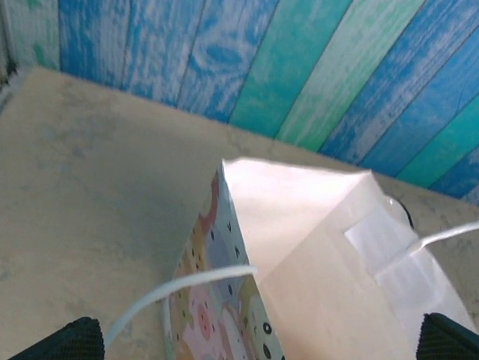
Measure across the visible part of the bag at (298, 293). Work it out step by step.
Actual size ≈ 21.6 cm
Opposite edges: (176, 293), (456, 293)
Size in pixels = 456 - 176 = 280 px
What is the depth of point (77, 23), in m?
0.507
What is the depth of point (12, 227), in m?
0.394
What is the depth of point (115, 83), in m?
0.583
